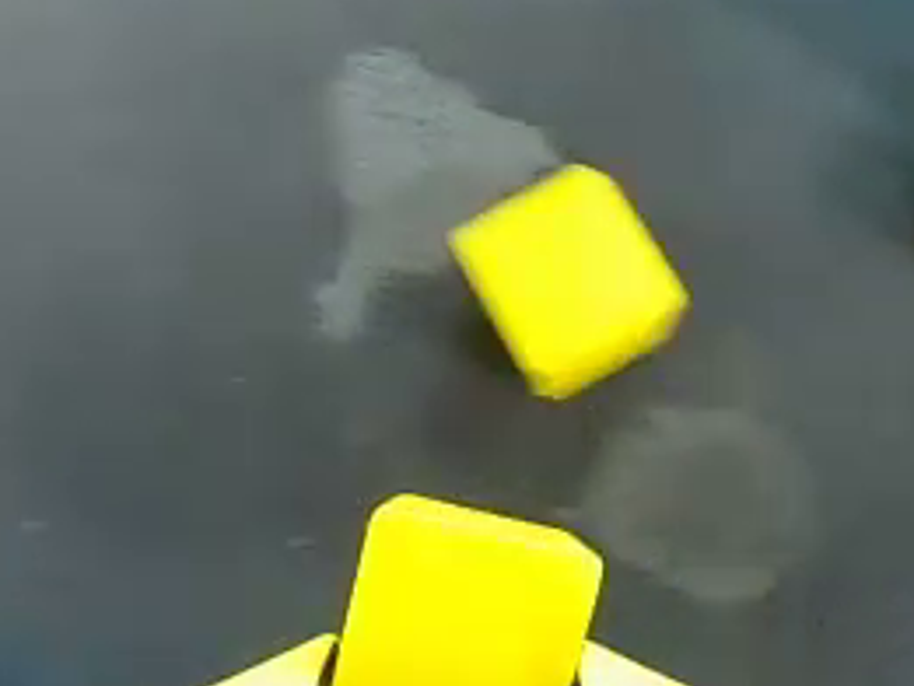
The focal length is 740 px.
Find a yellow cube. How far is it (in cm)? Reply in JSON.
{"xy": [471, 600], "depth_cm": 9.5}
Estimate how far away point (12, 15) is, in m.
0.209
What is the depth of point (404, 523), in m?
0.096
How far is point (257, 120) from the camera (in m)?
0.181
